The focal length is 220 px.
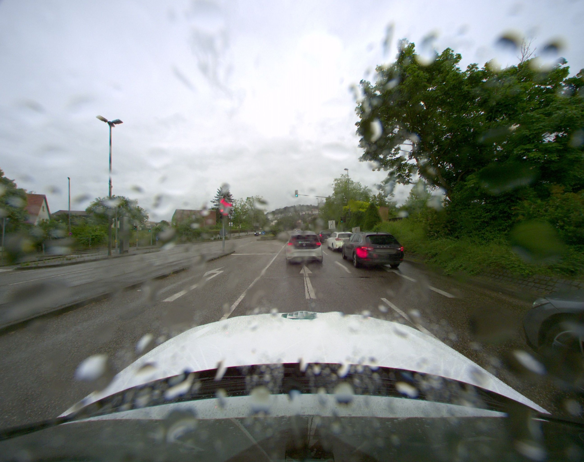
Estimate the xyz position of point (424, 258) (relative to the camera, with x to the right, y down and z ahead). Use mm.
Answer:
(5677, 1263, 9669)

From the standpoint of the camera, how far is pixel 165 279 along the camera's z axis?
7.32m

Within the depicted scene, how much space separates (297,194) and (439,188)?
19.0m

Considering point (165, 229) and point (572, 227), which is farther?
point (165, 229)

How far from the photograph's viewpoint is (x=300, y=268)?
9672mm

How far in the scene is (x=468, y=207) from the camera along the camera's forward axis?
9.06m

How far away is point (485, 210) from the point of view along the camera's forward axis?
27.8 ft

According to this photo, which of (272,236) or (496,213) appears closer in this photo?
(496,213)

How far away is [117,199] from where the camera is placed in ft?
219

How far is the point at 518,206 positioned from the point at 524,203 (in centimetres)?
19

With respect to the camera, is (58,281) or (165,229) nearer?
(58,281)

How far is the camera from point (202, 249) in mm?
21181

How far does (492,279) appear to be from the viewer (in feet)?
20.6

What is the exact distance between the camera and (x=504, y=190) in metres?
7.83

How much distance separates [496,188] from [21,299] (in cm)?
1468

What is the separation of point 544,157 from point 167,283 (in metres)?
12.2

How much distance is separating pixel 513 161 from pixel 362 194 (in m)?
51.9

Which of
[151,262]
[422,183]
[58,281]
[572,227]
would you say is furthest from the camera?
[422,183]

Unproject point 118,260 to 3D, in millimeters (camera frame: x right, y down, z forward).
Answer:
(-11182, 1899, 13753)

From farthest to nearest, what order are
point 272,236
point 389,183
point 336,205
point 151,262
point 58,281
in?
point 336,205 → point 272,236 → point 389,183 → point 151,262 → point 58,281

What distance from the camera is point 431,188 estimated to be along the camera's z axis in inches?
551

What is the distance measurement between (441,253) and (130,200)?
84101 millimetres

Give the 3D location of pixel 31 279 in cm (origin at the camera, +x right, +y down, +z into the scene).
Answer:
(-986, 181, 815)
